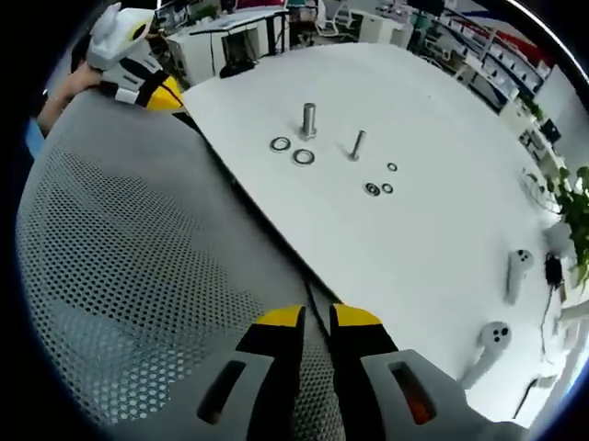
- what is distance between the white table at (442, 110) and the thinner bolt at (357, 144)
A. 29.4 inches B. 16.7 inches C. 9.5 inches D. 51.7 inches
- B. 16.7 inches
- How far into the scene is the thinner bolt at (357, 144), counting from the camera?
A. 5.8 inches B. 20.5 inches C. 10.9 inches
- C. 10.9 inches
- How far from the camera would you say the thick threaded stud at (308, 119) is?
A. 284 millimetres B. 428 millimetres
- A. 284 millimetres
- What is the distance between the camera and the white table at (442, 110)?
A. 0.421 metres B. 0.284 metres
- A. 0.421 metres
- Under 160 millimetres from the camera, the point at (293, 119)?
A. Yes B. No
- B. No
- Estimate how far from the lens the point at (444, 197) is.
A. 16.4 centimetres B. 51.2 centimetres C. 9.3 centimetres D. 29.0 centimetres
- D. 29.0 centimetres
